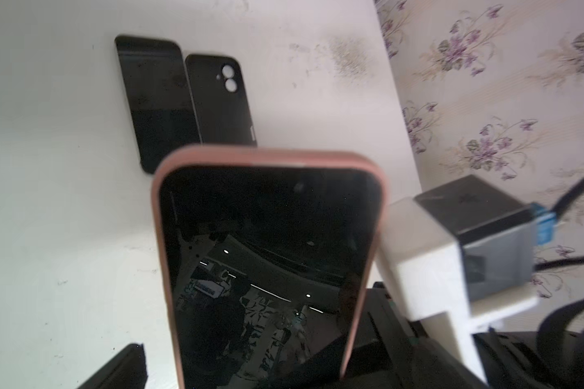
(1) The pink-cased phone seen at column 206, row 156: does the gripper go up or down in its camera picture to point straight at it?
Solution: Up.
(2) Please say whether the pink-cased phone seen at column 206, row 156 lies to the right of the robot's hand. Return a boolean.
Solution: False
(3) how far is the pink-cased phone seen at column 206, row 156 in front of gripper along the direction its pointing
Solution: About 1.2 cm.
